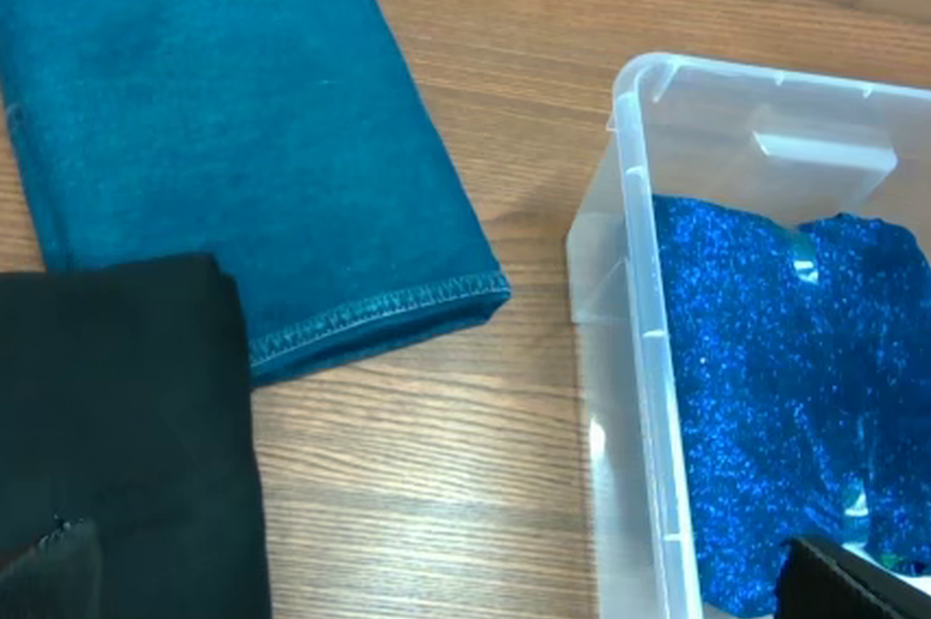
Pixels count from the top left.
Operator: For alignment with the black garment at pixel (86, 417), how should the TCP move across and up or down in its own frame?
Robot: left by 149 millimetres and down by 103 millimetres
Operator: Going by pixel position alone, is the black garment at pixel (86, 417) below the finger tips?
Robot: no
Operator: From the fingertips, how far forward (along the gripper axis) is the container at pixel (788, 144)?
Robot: 321 millimetres
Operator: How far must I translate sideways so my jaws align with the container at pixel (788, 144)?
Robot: right by 196 millimetres
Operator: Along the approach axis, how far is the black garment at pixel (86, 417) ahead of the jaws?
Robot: 180 millimetres
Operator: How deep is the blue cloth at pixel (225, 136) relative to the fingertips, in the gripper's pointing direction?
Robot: 320 millimetres
